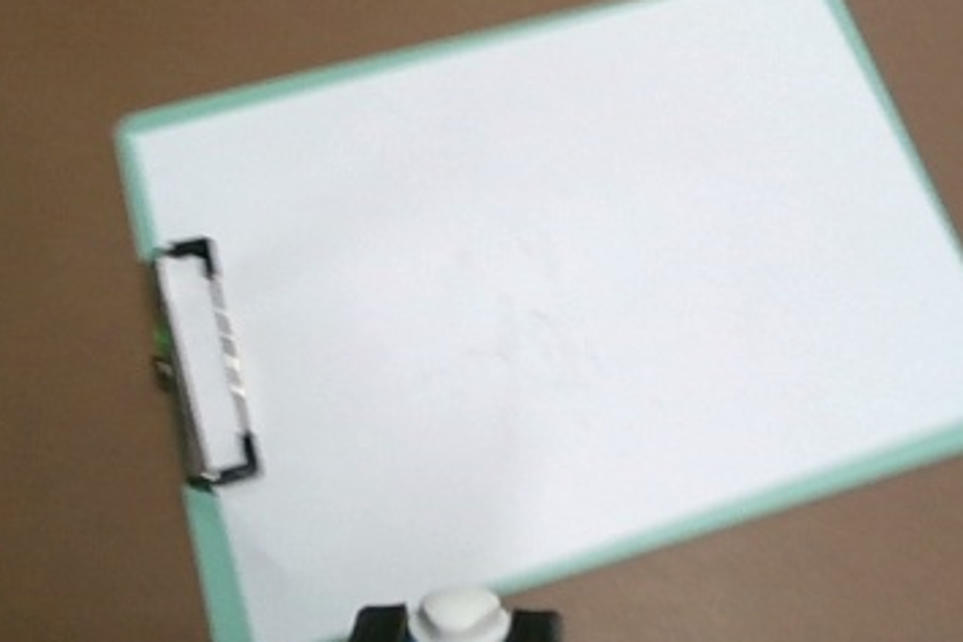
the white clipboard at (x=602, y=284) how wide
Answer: About 30.3 cm.
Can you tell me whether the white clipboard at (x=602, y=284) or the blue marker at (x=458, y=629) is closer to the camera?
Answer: The blue marker.
